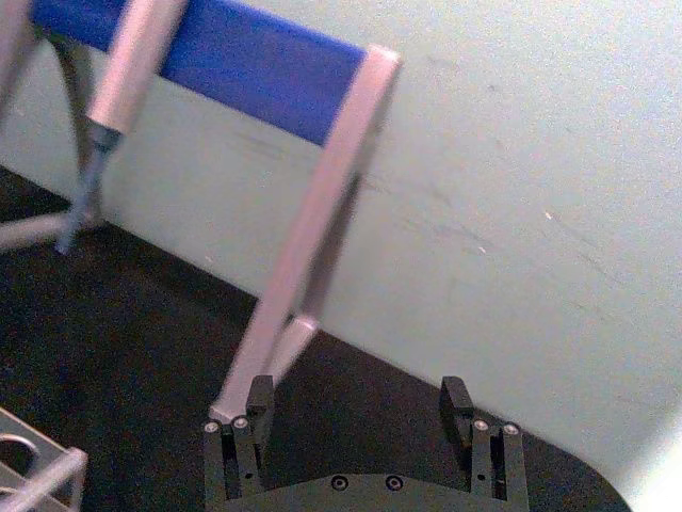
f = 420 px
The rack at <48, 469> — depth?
16.8 centimetres

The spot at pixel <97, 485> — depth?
24.1 centimetres

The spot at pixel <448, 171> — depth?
38.0 centimetres

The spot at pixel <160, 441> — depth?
27.6 centimetres

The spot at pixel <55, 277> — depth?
37.8 centimetres

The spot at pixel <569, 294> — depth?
38.2 centimetres

